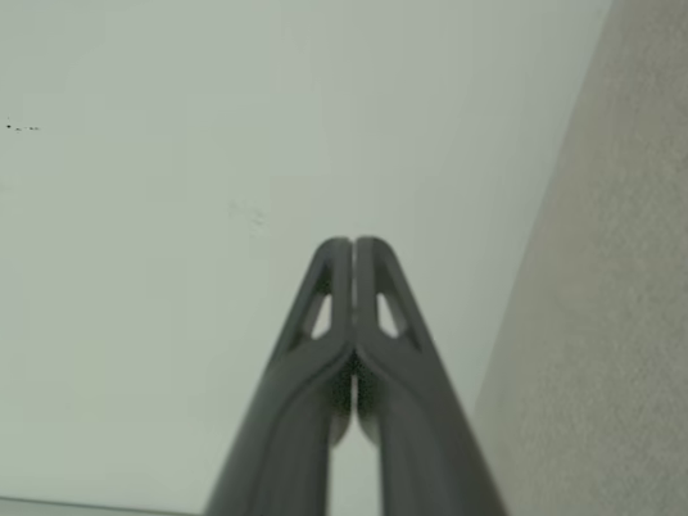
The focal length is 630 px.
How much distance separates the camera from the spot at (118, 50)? 23.5 inches.
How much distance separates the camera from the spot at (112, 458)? 37.1 inches.
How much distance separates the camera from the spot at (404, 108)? 24.2 inches.
